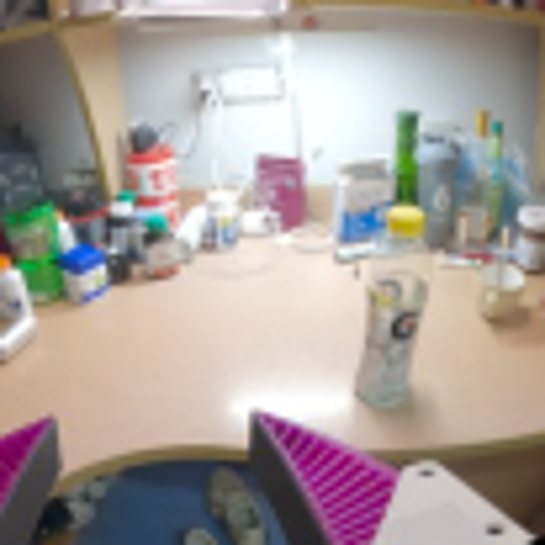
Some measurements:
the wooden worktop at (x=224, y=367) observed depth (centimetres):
61.6
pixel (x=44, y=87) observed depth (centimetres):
98.7
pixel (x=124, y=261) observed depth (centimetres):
81.5
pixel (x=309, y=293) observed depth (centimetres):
78.6
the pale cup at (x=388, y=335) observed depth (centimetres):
50.7
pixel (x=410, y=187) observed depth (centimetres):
94.0
